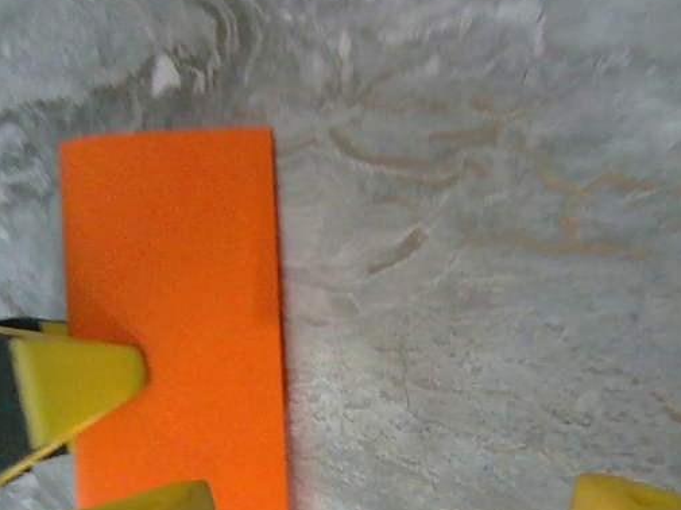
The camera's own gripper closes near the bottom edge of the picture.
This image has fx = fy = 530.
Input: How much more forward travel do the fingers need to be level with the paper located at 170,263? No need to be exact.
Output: 11 cm
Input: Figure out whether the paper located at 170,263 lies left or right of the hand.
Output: left
